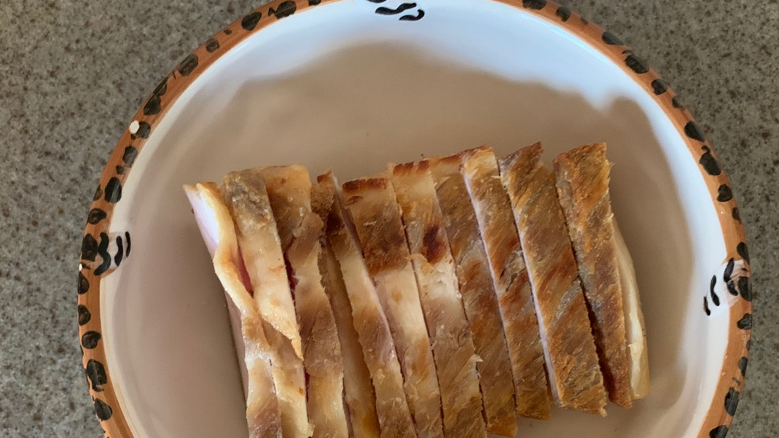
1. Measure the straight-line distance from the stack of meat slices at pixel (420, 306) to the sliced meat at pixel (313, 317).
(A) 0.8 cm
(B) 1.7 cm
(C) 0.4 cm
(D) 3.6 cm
(D) 3.6 cm
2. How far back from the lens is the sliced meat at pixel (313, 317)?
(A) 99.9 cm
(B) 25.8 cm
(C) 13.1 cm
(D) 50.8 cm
(B) 25.8 cm
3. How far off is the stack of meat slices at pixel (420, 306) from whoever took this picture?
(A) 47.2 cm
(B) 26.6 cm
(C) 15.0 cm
(B) 26.6 cm
